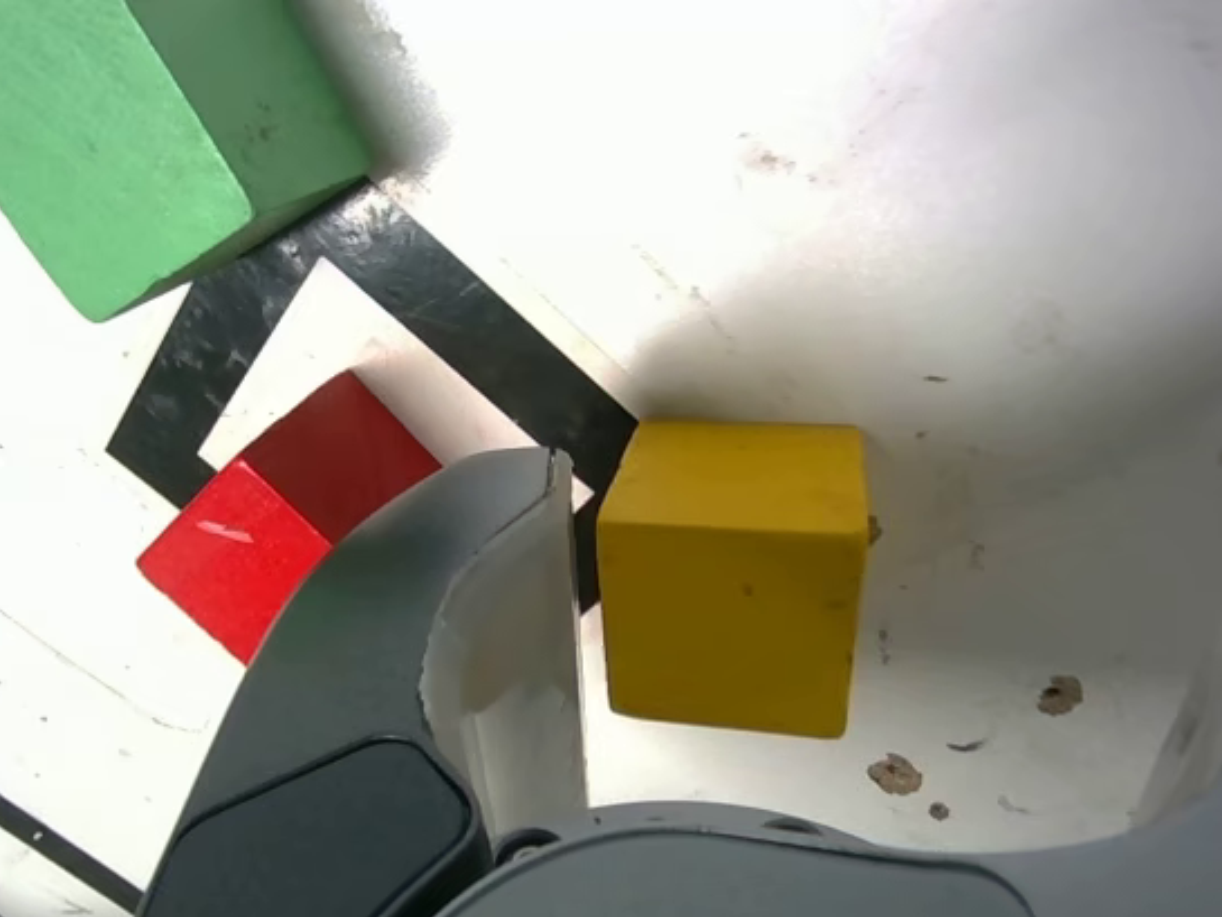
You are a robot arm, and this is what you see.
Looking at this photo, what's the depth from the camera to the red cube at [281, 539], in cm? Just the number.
15.2
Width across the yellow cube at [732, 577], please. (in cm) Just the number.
4.0
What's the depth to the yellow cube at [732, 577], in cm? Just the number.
13.3
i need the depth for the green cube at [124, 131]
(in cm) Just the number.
12.0
